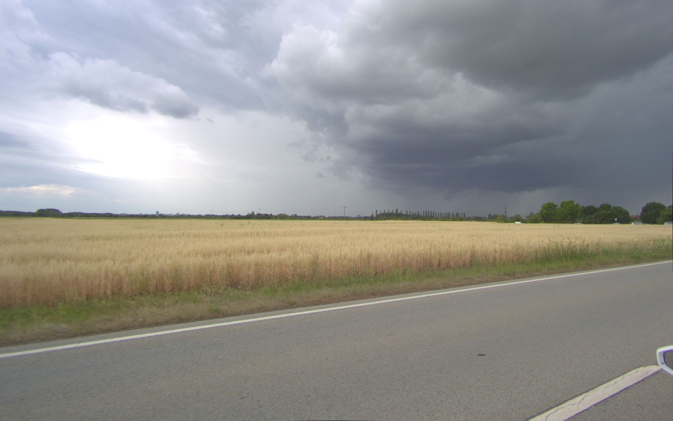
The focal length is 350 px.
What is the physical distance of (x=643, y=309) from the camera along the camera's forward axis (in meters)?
5.70

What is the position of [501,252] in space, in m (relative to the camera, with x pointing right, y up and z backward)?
(5.68, -1.31, -12.07)

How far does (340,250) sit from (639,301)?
19.8 feet

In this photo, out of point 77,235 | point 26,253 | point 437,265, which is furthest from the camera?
point 77,235

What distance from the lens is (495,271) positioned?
9481mm

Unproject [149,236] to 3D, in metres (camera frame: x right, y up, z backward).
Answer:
(-5.91, -0.71, -10.76)

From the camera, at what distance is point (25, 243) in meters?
8.59

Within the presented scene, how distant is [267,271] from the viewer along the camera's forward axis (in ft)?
25.4

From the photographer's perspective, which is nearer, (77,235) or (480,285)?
(480,285)

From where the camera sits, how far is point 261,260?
7.92 metres

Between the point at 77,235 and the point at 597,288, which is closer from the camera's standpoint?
the point at 597,288

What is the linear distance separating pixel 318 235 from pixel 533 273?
262 inches

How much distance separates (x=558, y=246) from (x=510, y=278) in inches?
223

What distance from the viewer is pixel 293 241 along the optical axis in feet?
33.0

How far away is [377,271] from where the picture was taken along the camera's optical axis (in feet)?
29.4

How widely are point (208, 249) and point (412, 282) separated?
5.01 m

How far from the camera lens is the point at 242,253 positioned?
8547 millimetres

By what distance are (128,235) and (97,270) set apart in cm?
567

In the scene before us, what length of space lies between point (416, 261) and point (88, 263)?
780 cm

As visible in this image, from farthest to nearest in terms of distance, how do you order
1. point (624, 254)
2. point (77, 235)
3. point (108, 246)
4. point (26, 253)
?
point (624, 254)
point (77, 235)
point (108, 246)
point (26, 253)

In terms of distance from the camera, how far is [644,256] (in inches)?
555

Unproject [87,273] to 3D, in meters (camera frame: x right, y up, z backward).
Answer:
(-4.53, -1.03, -6.20)

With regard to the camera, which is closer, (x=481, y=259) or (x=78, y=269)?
(x=78, y=269)
